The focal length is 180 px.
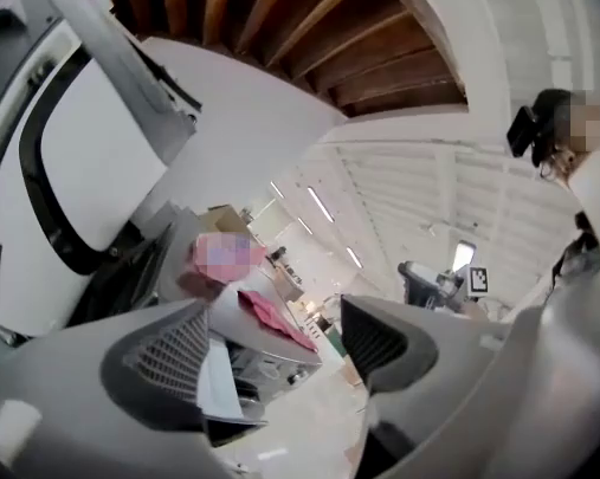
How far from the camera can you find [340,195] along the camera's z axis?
351.1cm

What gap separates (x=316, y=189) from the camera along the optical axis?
417.6cm

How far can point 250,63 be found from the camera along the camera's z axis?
0.989 metres

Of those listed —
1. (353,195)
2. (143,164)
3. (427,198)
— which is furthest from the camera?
(353,195)

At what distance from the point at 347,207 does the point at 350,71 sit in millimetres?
2849

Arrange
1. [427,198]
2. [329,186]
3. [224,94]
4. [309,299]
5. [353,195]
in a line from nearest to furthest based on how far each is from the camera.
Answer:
[224,94]
[427,198]
[353,195]
[329,186]
[309,299]

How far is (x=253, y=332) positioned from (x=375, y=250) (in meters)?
4.017

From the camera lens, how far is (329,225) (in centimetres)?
524.6

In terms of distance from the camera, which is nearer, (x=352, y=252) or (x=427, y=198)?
(x=427, y=198)

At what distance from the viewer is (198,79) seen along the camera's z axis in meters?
0.891

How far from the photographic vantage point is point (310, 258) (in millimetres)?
7259

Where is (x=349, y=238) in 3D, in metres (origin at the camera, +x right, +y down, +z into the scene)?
(1.397, -0.019, 5.036)

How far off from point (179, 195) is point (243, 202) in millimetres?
596

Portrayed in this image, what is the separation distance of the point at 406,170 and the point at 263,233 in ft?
20.019

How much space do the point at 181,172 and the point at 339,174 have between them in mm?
2231

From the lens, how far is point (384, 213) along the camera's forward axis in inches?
114.75

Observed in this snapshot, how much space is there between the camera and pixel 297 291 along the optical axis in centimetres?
451.9

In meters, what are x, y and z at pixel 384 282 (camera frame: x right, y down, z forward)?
(2.555, 1.323, 5.323)

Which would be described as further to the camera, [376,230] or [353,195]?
[376,230]

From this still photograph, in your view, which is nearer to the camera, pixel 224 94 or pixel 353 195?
pixel 224 94

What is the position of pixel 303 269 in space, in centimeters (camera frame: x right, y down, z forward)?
(14.9, 117.3, 712.2)

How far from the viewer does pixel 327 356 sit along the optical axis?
8.887 feet

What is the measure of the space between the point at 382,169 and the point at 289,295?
348.3cm
